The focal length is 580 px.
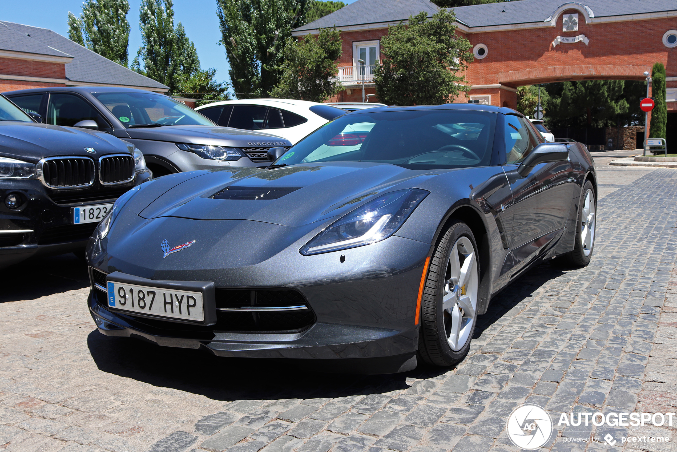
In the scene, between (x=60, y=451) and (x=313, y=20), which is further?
(x=313, y=20)

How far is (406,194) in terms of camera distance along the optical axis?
8.99 feet

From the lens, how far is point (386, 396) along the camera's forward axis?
8.48 ft

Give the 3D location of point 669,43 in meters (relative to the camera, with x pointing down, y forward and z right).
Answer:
(-9.84, 31.28, 17.86)

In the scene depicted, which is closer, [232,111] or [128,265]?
[128,265]

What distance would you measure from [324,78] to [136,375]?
105ft

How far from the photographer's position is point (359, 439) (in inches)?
86.4

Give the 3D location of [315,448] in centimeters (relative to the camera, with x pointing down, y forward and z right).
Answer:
(81, 212, -8)

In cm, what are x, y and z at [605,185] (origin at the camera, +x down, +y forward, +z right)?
(-100, 1413, 651)

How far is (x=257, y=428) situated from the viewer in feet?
7.49

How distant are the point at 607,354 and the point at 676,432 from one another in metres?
0.86

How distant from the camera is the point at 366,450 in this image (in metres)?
2.11

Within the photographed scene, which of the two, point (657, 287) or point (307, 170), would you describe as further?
point (657, 287)

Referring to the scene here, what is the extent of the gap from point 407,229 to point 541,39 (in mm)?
34744

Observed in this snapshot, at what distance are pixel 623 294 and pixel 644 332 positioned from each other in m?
0.91

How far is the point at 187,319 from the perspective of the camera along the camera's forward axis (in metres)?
2.45

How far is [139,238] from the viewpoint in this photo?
2795mm

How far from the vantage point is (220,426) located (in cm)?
230

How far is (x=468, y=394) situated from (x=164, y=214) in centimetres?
173

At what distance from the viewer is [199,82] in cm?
3931

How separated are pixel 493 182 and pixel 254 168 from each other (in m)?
1.49

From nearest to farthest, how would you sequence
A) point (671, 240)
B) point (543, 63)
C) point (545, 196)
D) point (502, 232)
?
point (502, 232) → point (545, 196) → point (671, 240) → point (543, 63)

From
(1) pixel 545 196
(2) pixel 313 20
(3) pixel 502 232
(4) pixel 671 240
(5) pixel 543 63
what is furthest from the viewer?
(2) pixel 313 20
